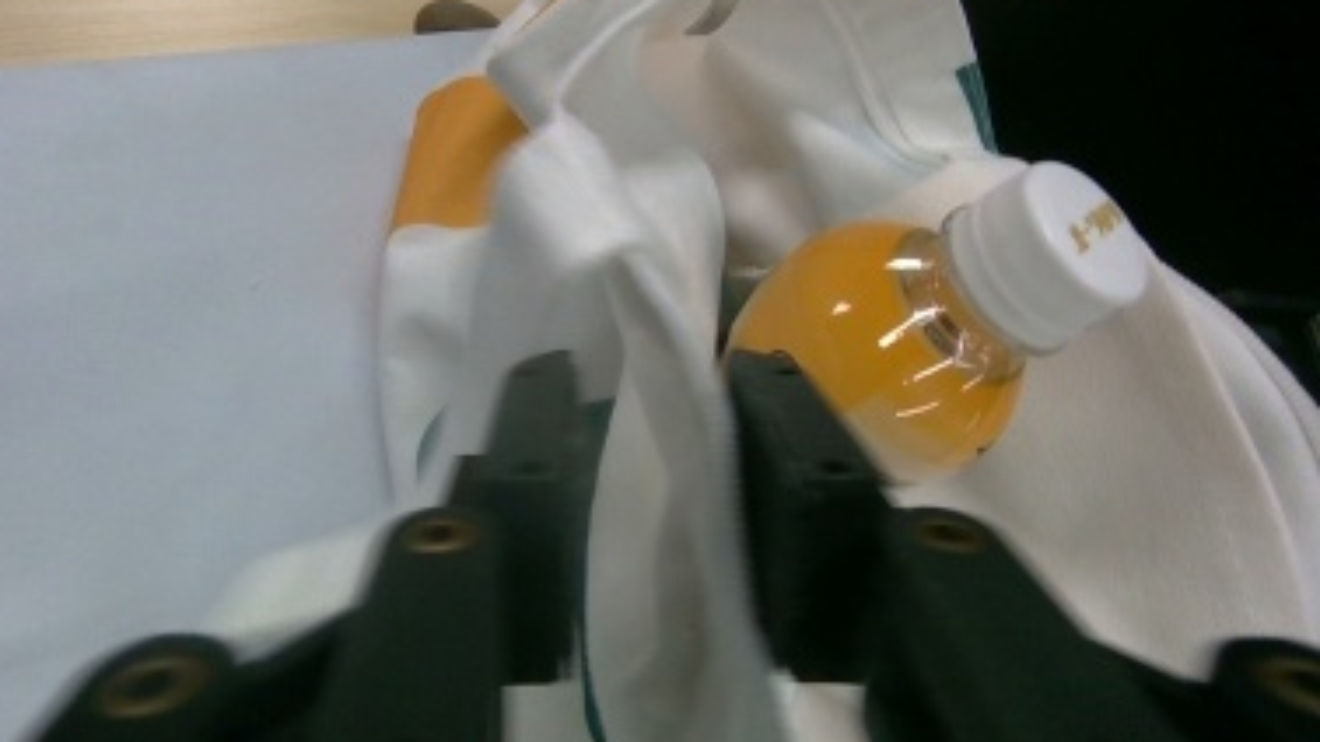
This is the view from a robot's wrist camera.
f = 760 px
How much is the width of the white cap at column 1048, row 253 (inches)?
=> 1.1
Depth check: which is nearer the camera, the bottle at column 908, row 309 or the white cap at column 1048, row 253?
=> white cap
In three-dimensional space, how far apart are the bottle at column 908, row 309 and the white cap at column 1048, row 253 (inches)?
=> 1.0
